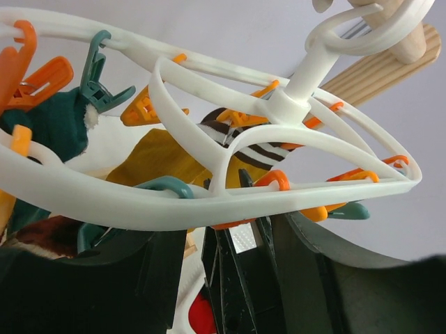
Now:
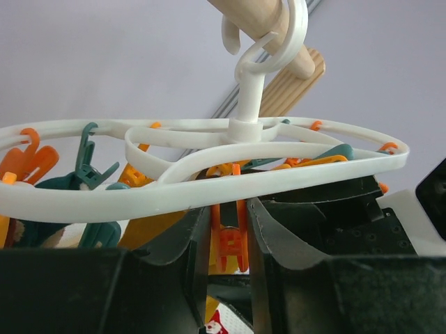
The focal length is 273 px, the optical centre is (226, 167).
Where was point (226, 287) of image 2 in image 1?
moved
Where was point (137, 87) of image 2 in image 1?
[217, 31]
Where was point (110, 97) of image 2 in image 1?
[188, 37]
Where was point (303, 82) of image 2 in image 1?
[403, 66]
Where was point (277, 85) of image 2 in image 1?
[369, 63]
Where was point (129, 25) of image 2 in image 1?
out of view
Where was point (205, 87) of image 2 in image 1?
[289, 45]
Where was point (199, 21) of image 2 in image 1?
out of view
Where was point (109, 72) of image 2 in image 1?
[192, 10]
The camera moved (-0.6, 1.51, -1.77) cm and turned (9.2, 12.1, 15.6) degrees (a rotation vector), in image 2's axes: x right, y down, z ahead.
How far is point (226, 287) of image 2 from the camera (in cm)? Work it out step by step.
In image 1: it moved, so can't triangulate
Depth ≈ 13.8 cm
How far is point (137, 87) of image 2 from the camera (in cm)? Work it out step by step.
In image 1: (217, 31)
Lens distortion: small
Without the rotation = (217, 31) rotated by (-9.2, -12.1, -15.6) degrees = (131, 92)
Parallax in x = 131 − 137 = -6 px, too small to triangulate
Depth ≈ 57.9 cm
